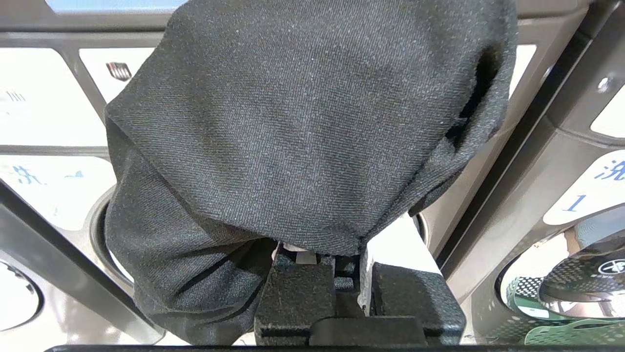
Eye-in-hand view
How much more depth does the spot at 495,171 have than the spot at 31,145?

139 millimetres

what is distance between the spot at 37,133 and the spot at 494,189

588 millimetres

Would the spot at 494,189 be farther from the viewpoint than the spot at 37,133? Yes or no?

yes

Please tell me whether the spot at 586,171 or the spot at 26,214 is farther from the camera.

the spot at 26,214

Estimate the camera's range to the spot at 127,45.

254 millimetres

